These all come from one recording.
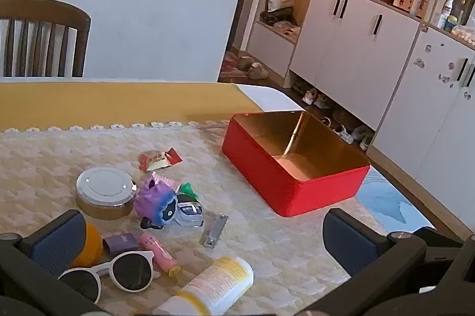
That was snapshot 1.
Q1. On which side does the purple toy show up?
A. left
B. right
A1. A.

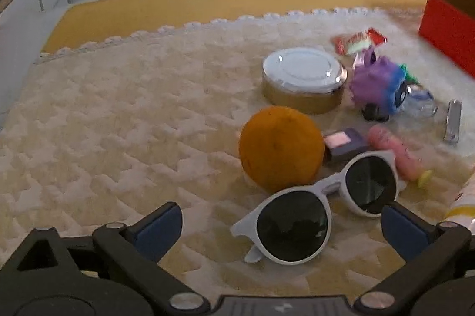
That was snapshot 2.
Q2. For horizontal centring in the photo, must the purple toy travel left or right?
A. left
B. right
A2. A.

